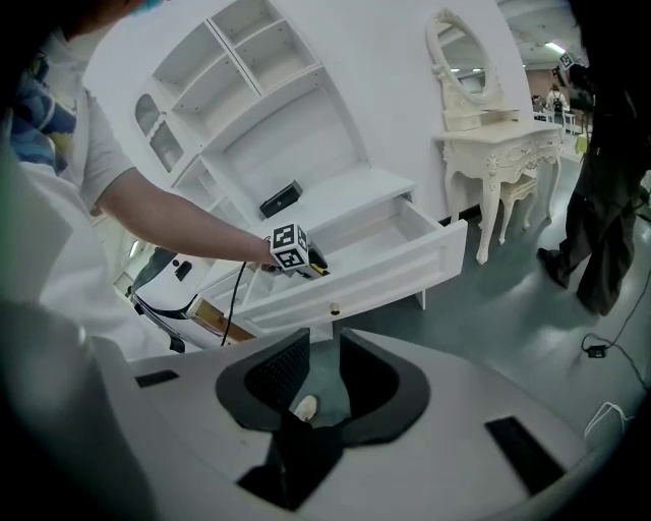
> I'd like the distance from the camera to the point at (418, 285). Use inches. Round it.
About 12in from the camera.
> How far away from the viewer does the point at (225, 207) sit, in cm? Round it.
I'd estimate 94cm.
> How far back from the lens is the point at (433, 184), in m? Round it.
Looks like 0.93m.
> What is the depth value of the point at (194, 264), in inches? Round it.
The camera is 38in from the point at (194, 264).
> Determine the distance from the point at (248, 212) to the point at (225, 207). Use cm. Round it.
About 31cm, straight-line.
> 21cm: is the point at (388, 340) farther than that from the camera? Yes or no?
no
